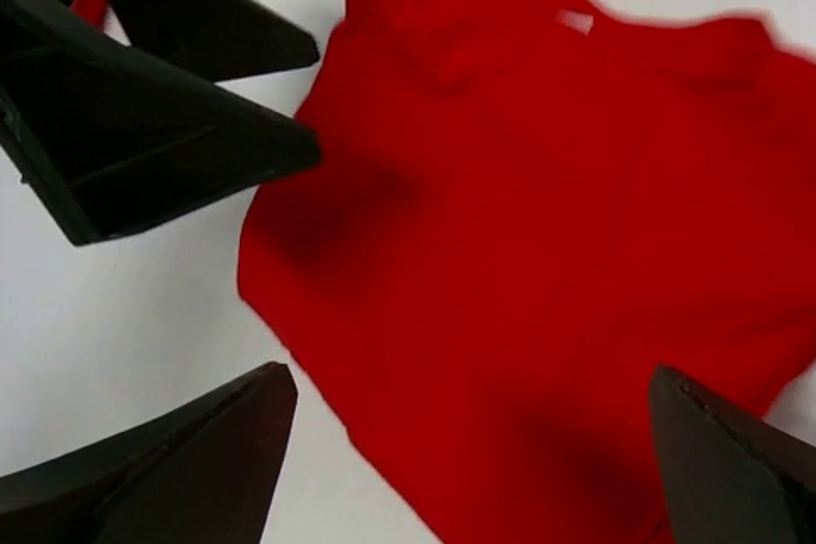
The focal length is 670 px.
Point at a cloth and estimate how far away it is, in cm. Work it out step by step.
Position in the image: (568, 198)
Opposite edges: (350, 435), (703, 23)
Apparent size = √((703 - 350)² + (435 - 23)²) = 543 px
Actual size ≈ 22.5 cm
Distance from the camera = focal length × actual size / apparent size = 670 × 22.5 / 543 = 27.8 cm
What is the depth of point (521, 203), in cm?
26.7
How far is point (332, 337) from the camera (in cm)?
31.2
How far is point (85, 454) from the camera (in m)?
0.090
